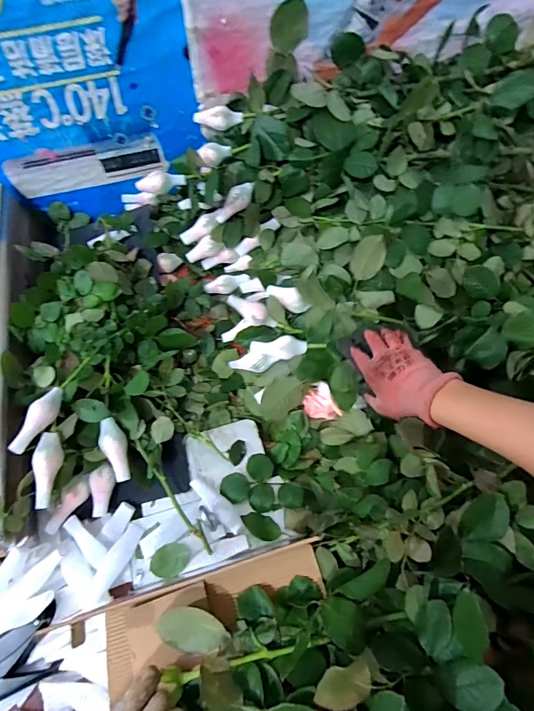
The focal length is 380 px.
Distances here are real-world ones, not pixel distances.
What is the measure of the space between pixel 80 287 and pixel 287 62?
494mm

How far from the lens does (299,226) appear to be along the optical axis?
609 millimetres

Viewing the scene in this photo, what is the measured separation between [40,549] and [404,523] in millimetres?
419

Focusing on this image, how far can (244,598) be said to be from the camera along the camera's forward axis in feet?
1.190

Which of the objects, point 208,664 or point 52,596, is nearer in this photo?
point 208,664

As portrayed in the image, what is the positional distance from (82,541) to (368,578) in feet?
1.118

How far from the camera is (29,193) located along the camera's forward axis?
72.6 cm

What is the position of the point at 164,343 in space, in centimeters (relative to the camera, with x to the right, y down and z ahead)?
(-15.7, -1.9, 58.6)

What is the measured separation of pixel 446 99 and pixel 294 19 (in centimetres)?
26.5

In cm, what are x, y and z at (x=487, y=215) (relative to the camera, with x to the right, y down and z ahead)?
(32.5, -20.7, 56.5)

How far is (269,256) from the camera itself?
660 millimetres

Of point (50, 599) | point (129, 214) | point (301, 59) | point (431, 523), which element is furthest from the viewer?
point (129, 214)

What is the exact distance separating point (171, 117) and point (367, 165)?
1.157 ft

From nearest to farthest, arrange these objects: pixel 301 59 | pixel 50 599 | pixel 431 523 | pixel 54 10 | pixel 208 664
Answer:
pixel 208 664 → pixel 431 523 → pixel 50 599 → pixel 54 10 → pixel 301 59

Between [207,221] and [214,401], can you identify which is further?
[207,221]

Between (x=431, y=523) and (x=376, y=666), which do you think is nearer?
(x=376, y=666)

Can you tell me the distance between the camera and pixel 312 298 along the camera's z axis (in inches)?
21.33

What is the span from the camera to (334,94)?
0.592 meters

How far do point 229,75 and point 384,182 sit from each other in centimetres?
31.8

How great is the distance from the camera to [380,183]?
22.06 inches

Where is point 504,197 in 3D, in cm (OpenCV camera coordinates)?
(34.0, -22.7, 54.8)

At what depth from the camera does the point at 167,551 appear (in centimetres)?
45.7

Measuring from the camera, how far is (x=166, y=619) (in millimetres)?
345
